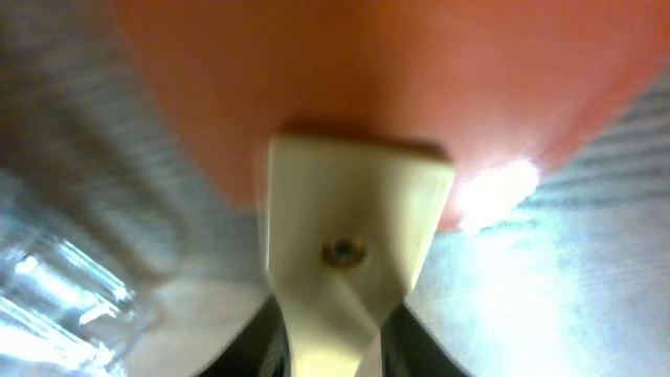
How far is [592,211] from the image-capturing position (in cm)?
8.7

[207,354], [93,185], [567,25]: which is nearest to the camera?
[567,25]

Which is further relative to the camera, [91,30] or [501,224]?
[501,224]

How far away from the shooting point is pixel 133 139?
0.080m

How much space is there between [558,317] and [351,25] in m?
0.112

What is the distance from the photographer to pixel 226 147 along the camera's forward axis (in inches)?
3.15

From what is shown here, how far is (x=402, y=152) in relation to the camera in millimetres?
78

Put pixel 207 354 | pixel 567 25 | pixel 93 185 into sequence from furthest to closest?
1. pixel 207 354
2. pixel 93 185
3. pixel 567 25

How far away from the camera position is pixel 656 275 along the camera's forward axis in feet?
0.325

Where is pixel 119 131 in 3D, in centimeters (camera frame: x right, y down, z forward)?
(-4.9, -1.3, 7.8)

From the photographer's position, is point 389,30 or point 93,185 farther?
point 93,185

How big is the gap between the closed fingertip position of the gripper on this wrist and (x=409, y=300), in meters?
0.028

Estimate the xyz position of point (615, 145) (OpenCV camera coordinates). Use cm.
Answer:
(6.5, -1.0, 7.7)

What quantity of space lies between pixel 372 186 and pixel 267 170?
0.026 metres

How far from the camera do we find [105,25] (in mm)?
66

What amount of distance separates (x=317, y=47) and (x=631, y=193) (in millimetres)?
84

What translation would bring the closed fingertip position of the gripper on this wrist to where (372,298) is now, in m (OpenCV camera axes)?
(0.012, -0.003, 0.002)

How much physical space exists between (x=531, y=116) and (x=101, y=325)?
0.489 ft

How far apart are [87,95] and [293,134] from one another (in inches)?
1.81

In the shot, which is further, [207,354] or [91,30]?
[207,354]

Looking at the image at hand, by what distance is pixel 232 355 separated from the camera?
0.061 meters

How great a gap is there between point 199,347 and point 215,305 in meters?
0.027

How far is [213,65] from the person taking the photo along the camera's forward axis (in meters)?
0.070

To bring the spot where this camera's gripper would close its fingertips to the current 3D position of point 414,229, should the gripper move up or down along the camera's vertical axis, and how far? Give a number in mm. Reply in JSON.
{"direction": "up", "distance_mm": 24}

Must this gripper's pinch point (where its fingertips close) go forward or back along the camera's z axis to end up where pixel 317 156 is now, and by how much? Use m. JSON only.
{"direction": "back", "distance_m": 0.017}

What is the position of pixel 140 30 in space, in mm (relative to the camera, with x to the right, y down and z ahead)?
(-38, -31, 66)

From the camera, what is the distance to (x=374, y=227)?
0.085 metres
